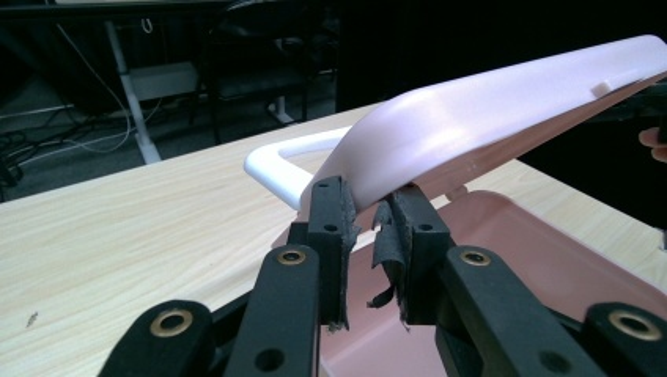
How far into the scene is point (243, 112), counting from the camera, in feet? 6.8
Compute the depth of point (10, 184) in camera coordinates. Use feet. 4.6
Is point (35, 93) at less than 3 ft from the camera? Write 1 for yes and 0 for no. 0
